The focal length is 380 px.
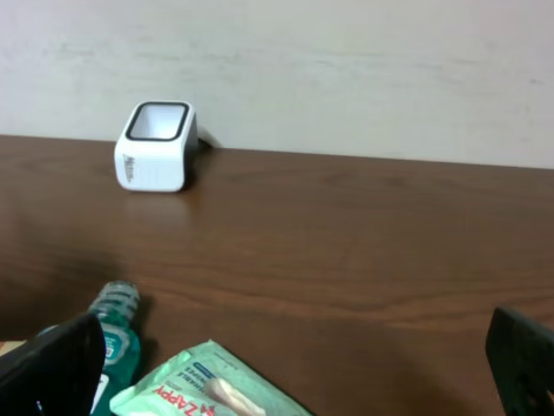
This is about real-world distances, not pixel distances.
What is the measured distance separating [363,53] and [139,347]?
452 mm

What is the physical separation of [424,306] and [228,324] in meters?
0.171

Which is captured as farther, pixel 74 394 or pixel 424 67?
pixel 424 67

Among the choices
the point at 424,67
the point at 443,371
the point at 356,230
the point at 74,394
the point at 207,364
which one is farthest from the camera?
the point at 424,67

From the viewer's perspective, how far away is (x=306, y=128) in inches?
23.02

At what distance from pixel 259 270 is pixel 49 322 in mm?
181

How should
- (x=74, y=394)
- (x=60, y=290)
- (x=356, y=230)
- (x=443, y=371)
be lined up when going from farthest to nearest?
(x=356, y=230) → (x=60, y=290) → (x=443, y=371) → (x=74, y=394)

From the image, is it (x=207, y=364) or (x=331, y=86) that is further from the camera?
(x=331, y=86)

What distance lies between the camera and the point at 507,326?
3.30 inches

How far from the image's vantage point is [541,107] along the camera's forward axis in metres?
0.518

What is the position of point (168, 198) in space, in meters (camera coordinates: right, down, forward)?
(-0.138, -0.013, 0.490)

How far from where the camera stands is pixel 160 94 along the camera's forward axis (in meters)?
0.591

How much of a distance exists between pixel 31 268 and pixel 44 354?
0.351 meters

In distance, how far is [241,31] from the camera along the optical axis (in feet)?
1.732

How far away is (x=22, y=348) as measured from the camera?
0.078m

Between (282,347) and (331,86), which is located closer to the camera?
(282,347)

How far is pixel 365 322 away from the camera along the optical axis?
0.315 meters

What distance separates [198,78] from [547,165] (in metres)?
0.540

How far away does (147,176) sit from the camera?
1.580 ft

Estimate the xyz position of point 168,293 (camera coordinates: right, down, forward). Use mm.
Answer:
(-97, 76, 344)

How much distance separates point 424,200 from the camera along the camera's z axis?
0.490m

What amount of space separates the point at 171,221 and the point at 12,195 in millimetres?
224

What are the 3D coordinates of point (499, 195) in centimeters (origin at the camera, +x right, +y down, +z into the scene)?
(29.9, -1.7, 50.0)
